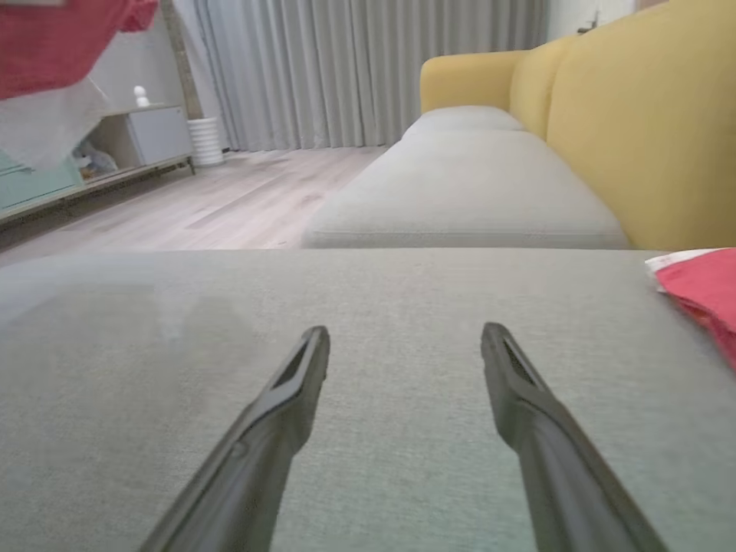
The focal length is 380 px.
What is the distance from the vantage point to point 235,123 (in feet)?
12.684

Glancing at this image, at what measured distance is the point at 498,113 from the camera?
207.9 cm

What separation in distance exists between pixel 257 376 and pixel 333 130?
3732 mm

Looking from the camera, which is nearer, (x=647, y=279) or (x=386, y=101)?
(x=647, y=279)

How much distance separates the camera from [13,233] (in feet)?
6.813

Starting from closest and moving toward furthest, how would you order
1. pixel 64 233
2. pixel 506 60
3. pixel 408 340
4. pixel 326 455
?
pixel 326 455, pixel 408 340, pixel 64 233, pixel 506 60

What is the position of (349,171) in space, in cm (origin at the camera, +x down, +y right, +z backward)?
(-72.4, -12.0, -271.4)

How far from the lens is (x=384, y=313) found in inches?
12.40

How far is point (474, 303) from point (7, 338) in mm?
413

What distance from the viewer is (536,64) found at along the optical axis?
1686mm

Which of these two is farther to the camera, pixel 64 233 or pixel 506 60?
pixel 506 60

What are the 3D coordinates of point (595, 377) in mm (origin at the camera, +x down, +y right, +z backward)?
(64, 145, -224)

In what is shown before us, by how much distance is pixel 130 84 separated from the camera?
286.4cm

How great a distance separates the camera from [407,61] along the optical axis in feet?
10.919

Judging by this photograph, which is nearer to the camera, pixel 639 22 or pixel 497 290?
pixel 497 290

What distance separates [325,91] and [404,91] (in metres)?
0.716

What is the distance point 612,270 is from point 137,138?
112.05 inches

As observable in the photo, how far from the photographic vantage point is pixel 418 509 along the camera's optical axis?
17.1 cm

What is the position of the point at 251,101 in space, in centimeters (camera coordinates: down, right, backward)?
(-162.7, -107.8, -375.6)

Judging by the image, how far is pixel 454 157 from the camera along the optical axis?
0.954 meters

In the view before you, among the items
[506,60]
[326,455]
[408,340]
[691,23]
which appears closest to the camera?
[326,455]

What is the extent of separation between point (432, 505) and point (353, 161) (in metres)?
3.024

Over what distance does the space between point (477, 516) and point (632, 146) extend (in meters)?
0.746
